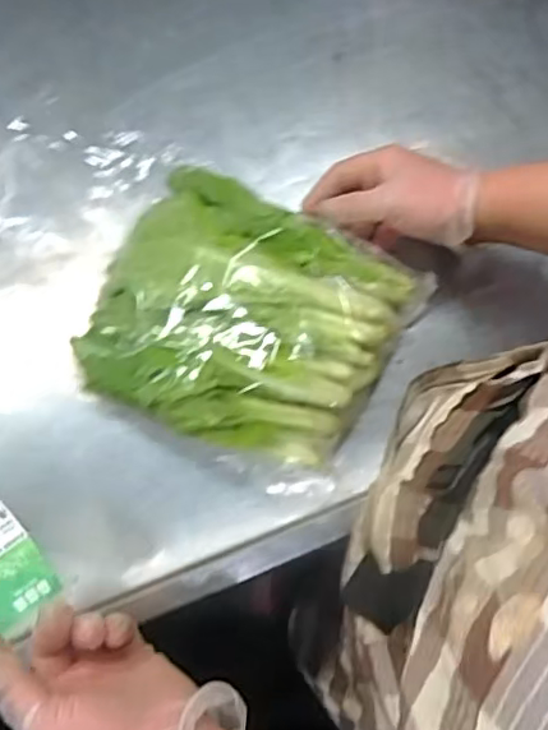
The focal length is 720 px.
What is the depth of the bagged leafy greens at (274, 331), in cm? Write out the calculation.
Edge pixels: (115, 253), (371, 396)
Physical span ≈ 22.6 cm
Span in pixels = sqrt((371 - 115)^2 + (396 - 253)^2) = 293 px
Depth = focal length * physical span / span in pixels = 720 * 22.6 / 293 = 55.5 cm
